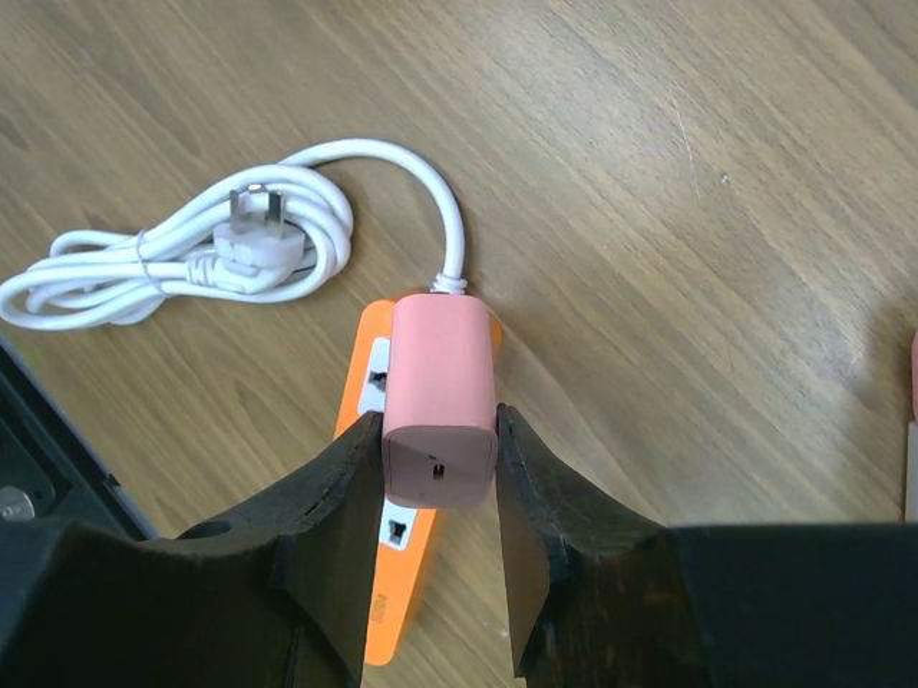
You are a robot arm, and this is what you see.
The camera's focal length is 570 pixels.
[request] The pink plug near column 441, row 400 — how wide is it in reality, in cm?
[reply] About 2.5 cm, judging by the image.
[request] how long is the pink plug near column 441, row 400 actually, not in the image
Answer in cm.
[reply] around 5.5 cm
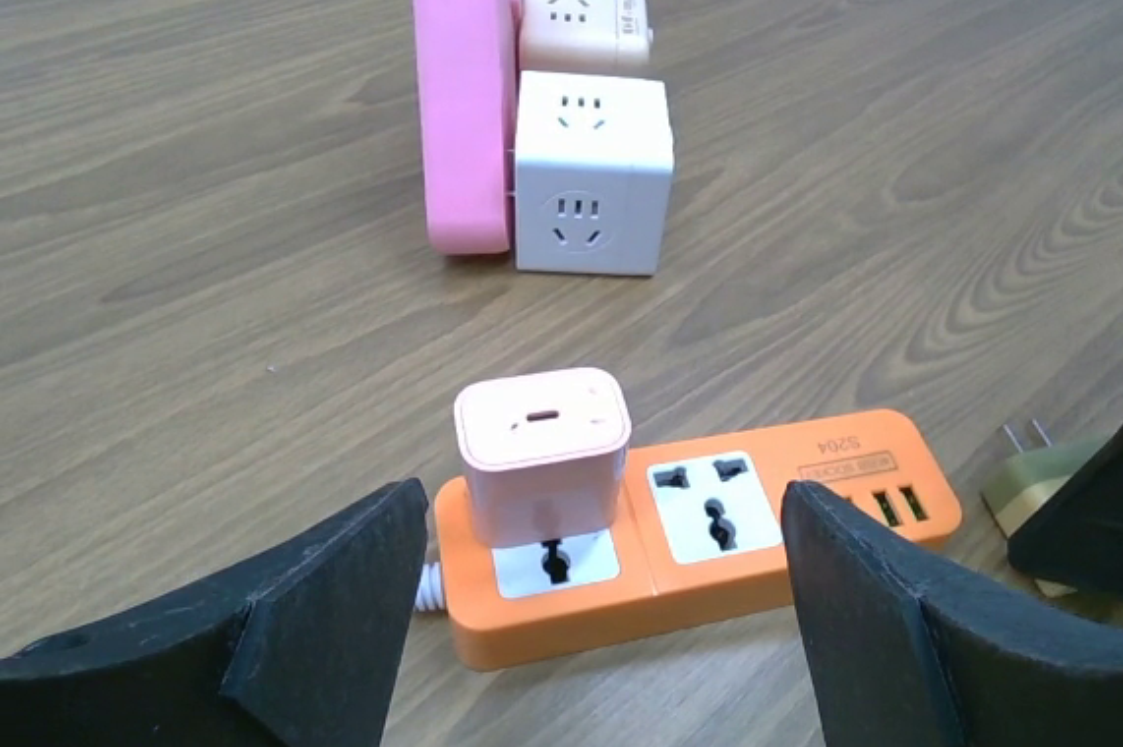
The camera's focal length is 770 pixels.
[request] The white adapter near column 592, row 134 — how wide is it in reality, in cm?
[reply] About 5.7 cm, judging by the image.
